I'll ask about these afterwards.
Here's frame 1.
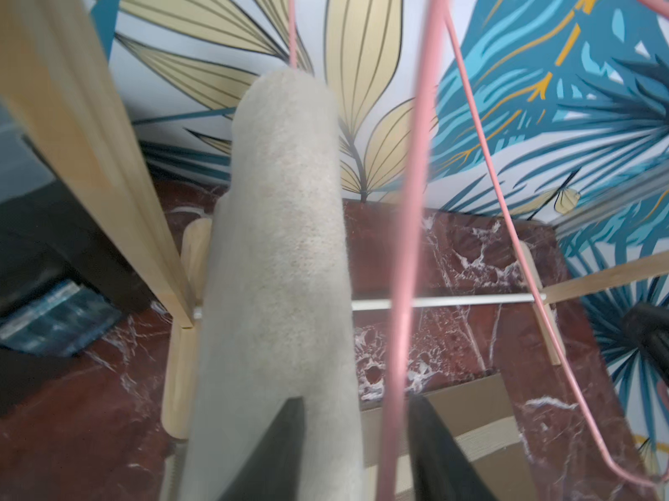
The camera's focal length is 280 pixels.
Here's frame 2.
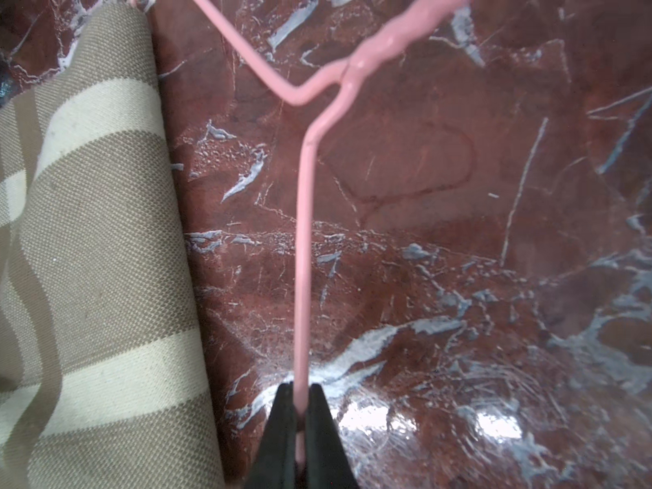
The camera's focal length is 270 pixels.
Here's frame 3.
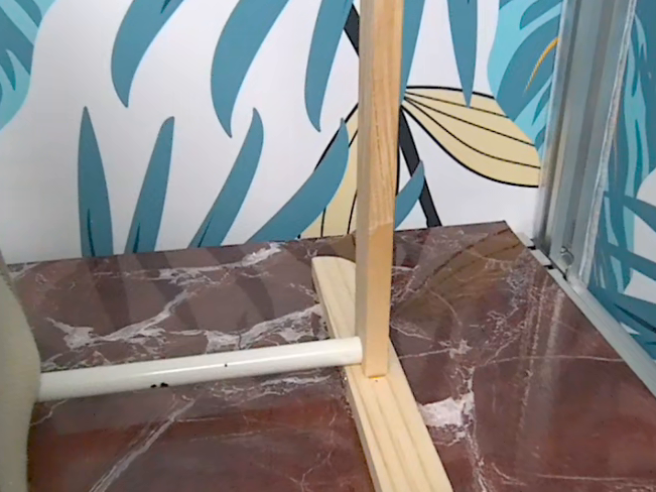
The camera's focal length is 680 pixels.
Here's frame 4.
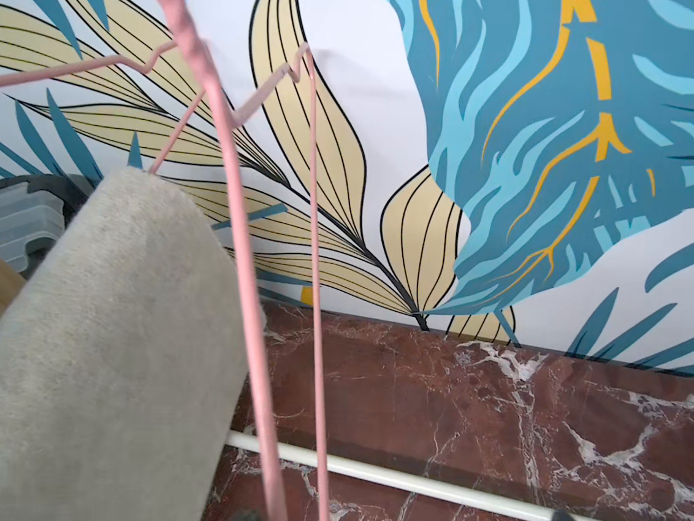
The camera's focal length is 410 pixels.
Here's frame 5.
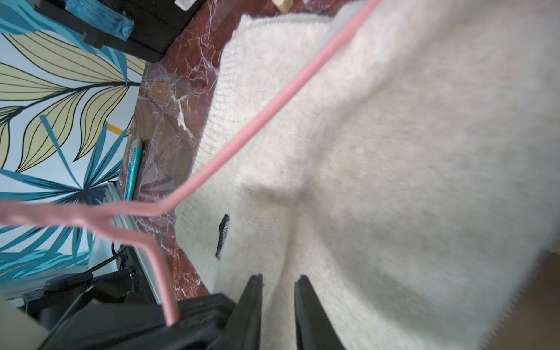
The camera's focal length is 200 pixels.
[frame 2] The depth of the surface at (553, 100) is 12.6cm.
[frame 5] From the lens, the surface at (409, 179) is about 11.0cm away.
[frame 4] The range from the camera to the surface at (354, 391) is 44.7cm.
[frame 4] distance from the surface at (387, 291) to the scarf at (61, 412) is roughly 31.9cm
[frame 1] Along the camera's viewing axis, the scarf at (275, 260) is 13.1cm out.
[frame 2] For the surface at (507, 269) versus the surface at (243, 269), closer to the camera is the surface at (507, 269).
